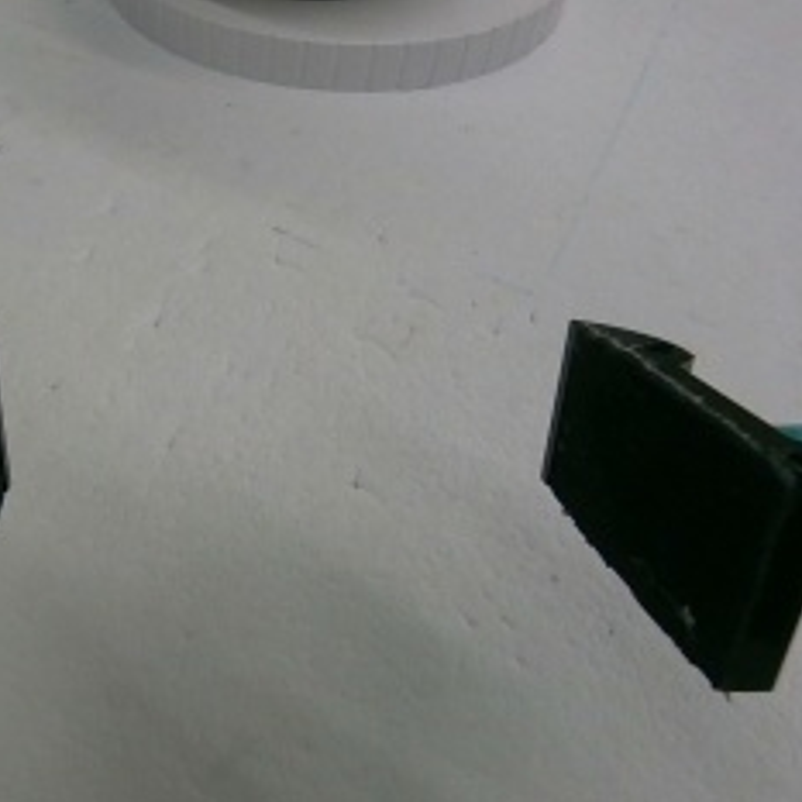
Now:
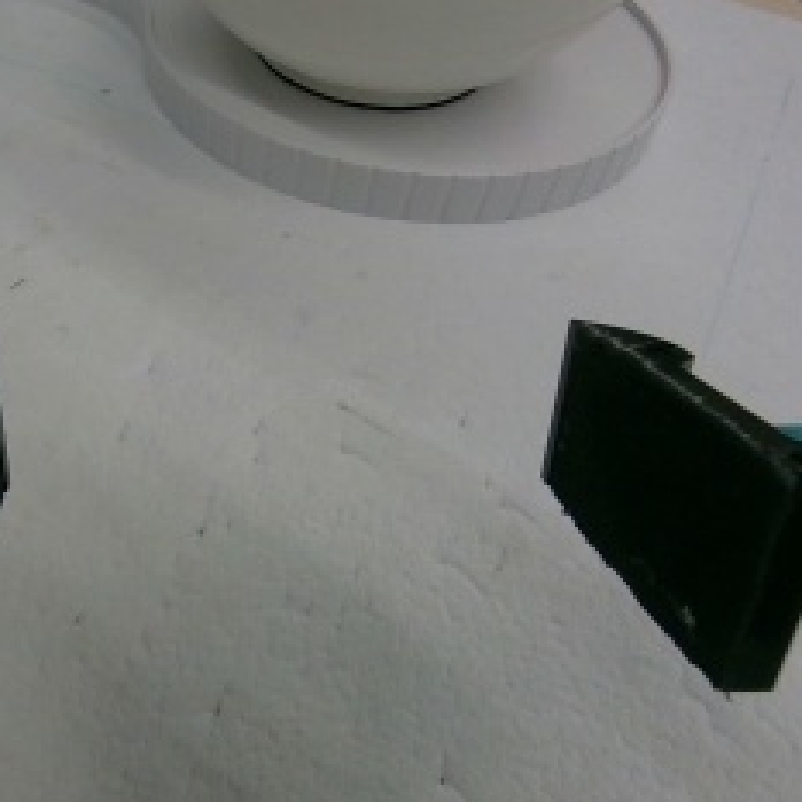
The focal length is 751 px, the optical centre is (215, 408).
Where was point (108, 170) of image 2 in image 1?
[72, 61]
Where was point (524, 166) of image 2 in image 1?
[437, 36]
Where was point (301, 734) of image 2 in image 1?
[238, 456]
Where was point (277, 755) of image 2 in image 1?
[218, 471]
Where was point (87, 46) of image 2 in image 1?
out of view
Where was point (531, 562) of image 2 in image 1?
[434, 334]
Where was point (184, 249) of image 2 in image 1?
[139, 119]
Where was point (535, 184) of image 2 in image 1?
[448, 52]
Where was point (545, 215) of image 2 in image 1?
[460, 82]
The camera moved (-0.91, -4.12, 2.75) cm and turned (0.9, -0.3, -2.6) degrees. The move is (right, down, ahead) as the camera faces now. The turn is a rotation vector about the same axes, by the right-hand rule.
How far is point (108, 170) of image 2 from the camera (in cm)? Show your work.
Match in image 1: (72, 61)
Lens distortion: small
With the camera's turn undone = (72, 61) rotated by (-0.9, 0.3, 2.6) degrees = (93, 70)
Shift in y = 70 - 170 = -100 px
Pixels from centre = 70 - 408 = -338 px
Depth = (focal length * move down - pixels from centre * move ahead) / shift = (751 * (-4.12) - (-338) * 2.75) / (-100) = (-3094.12 - (-929.5)) / (-100) = -2164.62 / (-100) = 21.6 cm
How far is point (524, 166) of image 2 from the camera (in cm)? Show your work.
Match in image 1: (437, 36)
Lens distortion: small
With the camera's turn undone = (437, 36) rotated by (-0.9, 0.3, 2.6) degrees = (456, 60)
Shift in y = 60 - 166 = -106 px
Pixels from centre = 60 - 408 = -348 px
Depth = (focal length * move down - pixels from centre * move ahead) / shift = (751 * (-4.12) - (-348) * 2.75) / (-106) = (-3094.12 - (-957)) / (-106) = -2137.12 / (-106) = 20.2 cm
